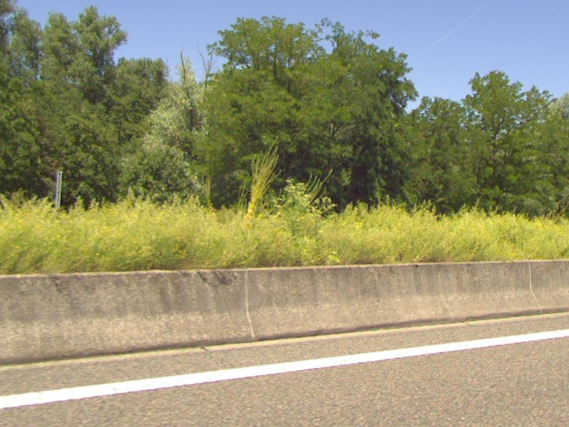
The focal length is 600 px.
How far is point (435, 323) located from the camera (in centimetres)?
798

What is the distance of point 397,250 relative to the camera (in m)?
8.75

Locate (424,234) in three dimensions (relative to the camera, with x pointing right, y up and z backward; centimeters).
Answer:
(212, -30, -908)

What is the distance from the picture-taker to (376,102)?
35.2 metres

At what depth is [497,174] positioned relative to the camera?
45.0 meters

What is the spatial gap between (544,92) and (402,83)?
13359mm

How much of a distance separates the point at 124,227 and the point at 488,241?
20.1 feet

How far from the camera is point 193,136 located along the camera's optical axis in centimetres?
3666

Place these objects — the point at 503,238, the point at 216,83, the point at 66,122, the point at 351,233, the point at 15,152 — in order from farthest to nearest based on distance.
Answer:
the point at 66,122 → the point at 15,152 → the point at 216,83 → the point at 503,238 → the point at 351,233

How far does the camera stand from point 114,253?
264 inches

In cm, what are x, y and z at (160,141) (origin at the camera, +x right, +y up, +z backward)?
(-838, 467, -4094)

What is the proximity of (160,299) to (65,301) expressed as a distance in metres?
0.99

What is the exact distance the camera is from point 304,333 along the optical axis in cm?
741

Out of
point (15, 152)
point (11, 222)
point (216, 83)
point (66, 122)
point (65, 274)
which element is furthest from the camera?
point (66, 122)

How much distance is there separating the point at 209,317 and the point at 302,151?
99.9ft

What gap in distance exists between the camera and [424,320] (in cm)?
839

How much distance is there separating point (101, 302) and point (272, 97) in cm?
2707

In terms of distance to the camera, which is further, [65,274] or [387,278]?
[387,278]

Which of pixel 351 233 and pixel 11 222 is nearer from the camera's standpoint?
pixel 11 222

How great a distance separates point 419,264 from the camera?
28.4 feet

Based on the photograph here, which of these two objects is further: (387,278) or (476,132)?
(476,132)

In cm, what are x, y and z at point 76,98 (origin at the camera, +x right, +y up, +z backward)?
(-2034, 1079, -5964)

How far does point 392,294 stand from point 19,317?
4.70 m
